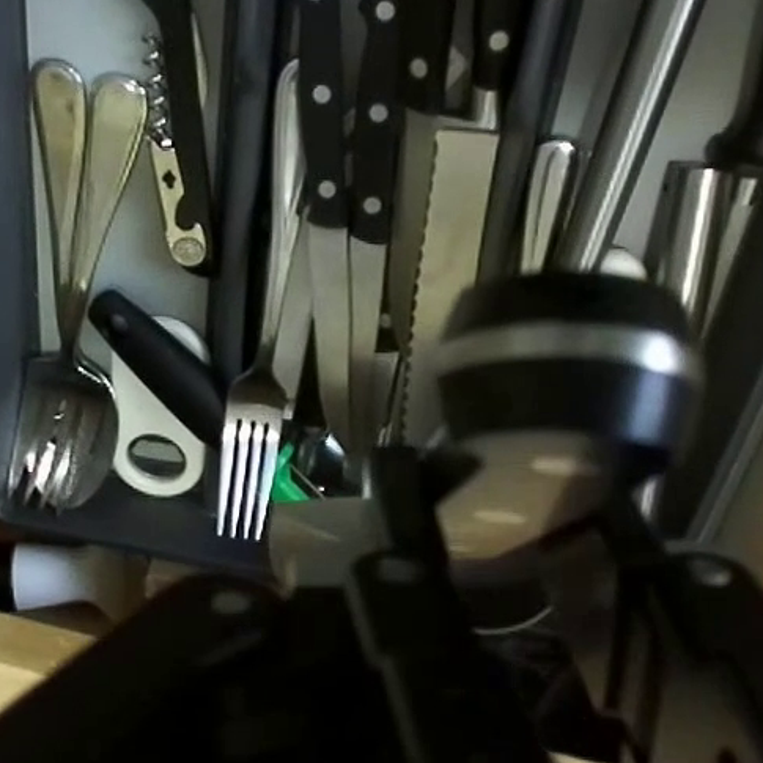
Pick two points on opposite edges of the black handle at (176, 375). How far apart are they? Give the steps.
True size ≈ 8.1 cm
Opposite edges: (97, 296), (222, 421)
Size in the image = √((222 − 97)² + (421 − 296)²) = 177 px
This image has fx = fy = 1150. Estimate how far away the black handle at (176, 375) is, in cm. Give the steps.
Distance = focal length × true size / size in the image = 1150 × 8.1 / 177 = 52.6 cm
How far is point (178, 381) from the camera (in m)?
0.529
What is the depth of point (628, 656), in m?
0.134
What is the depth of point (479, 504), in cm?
15.0
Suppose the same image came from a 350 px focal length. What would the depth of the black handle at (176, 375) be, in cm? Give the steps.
Distance = focal length × true size / size in the image = 350 × 8.1 / 177 = 16.0 cm
